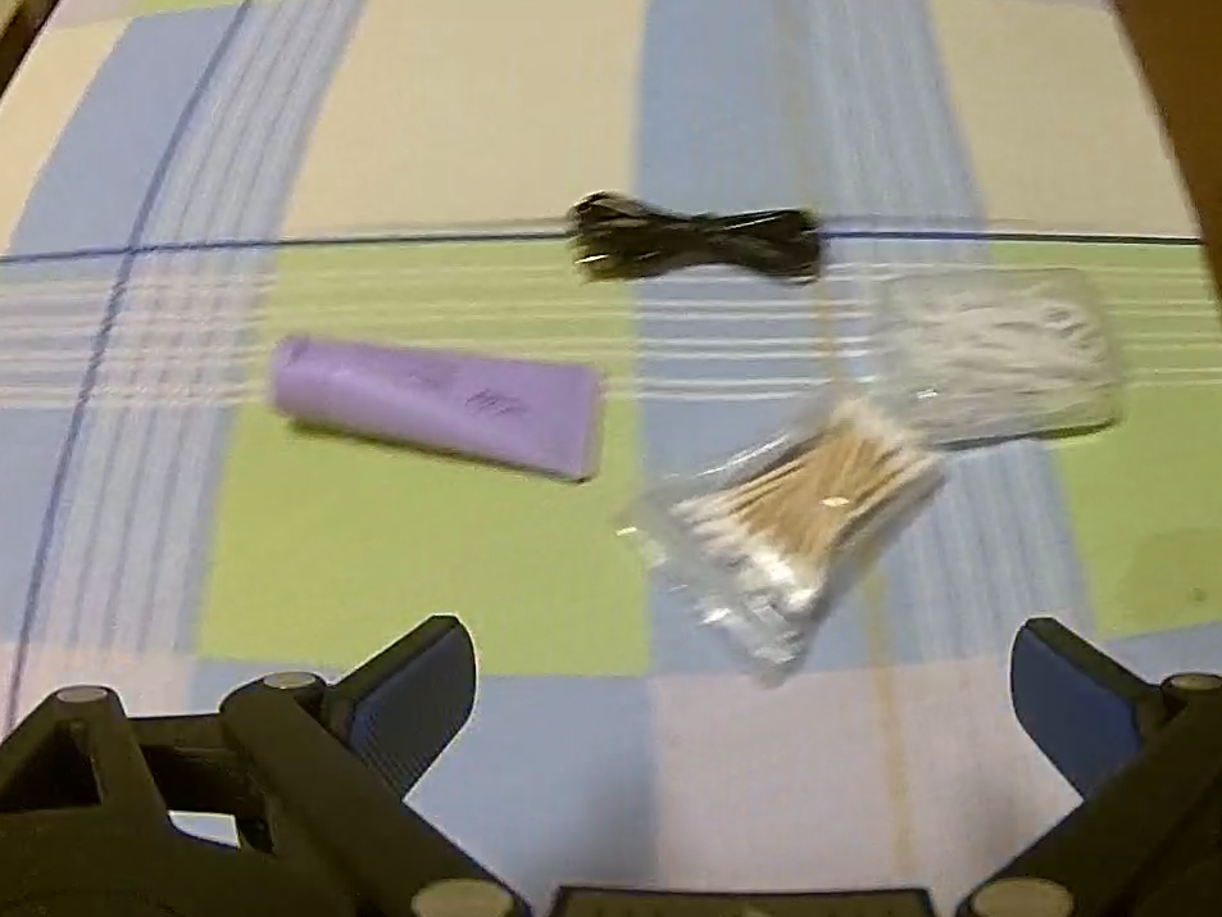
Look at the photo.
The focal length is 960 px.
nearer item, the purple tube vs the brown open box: the purple tube
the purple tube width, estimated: 34 mm
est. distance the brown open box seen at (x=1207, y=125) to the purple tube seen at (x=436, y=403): 344 mm
